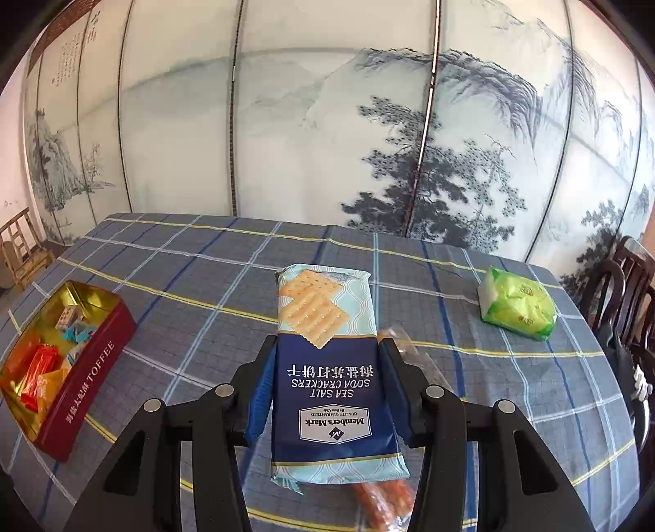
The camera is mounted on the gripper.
Now determine: point (347,306) or point (287,156), which is farther from the camera?

point (287,156)

What's nearer the camera in this picture, point (243,198) or point (326,241)?

point (326,241)

Can you tell how far point (193,170) is from the camera?

635 millimetres

Next, the distance between point (243,198) and point (193,170).

197 millimetres

At what distance from the camera does point (166,132) appear?

562 millimetres

